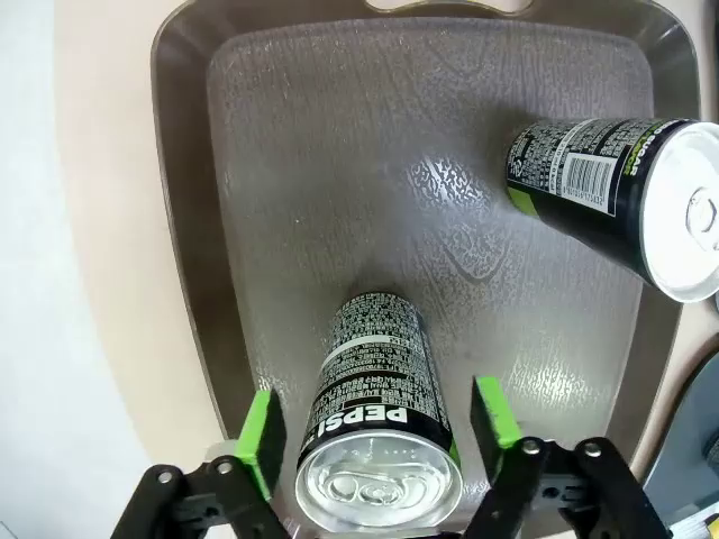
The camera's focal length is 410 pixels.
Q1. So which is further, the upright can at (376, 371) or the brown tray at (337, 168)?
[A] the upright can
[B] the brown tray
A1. [B]

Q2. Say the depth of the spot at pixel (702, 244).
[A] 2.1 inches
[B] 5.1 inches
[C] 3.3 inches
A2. [C]

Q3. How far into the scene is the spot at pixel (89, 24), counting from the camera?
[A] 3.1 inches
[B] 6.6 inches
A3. [B]

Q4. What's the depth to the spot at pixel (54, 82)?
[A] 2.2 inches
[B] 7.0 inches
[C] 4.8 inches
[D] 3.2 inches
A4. [B]

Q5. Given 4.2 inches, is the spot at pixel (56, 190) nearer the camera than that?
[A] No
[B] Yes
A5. [A]

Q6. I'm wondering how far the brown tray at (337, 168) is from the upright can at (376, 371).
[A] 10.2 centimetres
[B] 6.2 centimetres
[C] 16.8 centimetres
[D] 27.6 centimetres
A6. [A]

